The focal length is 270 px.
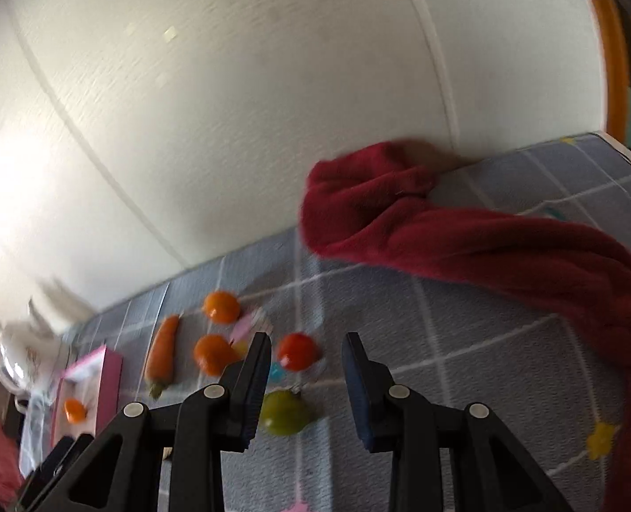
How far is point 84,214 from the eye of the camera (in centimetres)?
28.2

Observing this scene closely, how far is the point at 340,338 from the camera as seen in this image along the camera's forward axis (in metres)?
0.20

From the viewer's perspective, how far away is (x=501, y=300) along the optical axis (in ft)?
0.55

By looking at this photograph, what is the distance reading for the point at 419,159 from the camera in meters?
0.28

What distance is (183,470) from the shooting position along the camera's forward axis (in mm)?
41

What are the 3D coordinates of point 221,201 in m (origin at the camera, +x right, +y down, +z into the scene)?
(-0.110, -0.065, 0.302)

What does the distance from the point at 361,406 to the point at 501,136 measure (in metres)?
0.35

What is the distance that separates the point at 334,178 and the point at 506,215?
145 mm

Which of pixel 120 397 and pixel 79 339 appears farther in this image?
pixel 79 339

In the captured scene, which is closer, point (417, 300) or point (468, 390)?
point (468, 390)

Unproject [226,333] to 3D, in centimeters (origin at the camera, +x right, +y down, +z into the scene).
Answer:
(-8.8, 7.6, 25.1)

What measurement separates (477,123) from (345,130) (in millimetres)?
160

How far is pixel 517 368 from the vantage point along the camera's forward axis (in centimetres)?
13.0

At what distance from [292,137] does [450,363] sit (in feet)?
0.81

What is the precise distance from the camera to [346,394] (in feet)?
0.55

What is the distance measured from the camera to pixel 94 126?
20.8 centimetres

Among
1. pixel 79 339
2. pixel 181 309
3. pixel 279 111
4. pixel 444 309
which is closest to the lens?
pixel 444 309
